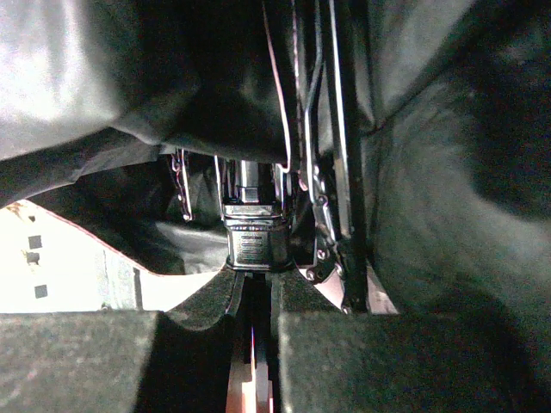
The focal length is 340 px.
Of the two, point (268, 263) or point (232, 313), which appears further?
point (268, 263)

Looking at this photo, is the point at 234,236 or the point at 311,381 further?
the point at 234,236

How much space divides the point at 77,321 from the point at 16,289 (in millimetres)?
707

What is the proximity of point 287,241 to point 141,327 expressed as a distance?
0.273 feet

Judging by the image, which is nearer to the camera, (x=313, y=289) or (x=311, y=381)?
(x=311, y=381)

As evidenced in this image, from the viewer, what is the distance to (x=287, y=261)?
11.4cm

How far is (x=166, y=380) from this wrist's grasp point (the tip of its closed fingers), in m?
0.11

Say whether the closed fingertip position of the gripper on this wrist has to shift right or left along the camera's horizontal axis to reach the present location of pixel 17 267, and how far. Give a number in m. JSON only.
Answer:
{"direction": "left", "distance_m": 0.450}

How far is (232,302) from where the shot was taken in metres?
0.08

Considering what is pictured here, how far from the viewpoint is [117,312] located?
3.4 centimetres

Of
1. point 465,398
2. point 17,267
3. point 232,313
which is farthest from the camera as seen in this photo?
point 17,267

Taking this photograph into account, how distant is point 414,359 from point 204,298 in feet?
0.21

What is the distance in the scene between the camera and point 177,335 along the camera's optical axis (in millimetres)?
39

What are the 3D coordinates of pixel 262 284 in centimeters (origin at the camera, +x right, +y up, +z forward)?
(-0.5, -2.3, 10.2)

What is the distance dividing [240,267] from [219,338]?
0.06 meters

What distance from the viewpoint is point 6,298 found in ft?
1.86

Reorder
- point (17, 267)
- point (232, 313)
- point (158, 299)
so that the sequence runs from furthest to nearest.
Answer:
point (17, 267) → point (158, 299) → point (232, 313)

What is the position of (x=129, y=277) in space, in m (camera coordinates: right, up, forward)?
(-0.143, -0.067, 0.325)

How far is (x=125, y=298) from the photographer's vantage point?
34.2 cm

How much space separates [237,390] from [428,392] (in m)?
0.05

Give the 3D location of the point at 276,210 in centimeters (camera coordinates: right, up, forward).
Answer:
(0.0, -0.1, 11.1)

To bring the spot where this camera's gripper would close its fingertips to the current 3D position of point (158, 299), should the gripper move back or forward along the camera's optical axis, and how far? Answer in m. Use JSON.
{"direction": "forward", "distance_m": 0.127}

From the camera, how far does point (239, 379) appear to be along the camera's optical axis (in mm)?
68

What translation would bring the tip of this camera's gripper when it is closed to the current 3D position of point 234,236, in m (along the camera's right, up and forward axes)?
(-0.008, 0.010, -0.036)

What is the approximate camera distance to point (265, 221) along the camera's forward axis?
11.1 centimetres

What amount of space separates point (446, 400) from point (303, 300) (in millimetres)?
56

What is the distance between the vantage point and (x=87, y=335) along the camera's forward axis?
3.2 cm
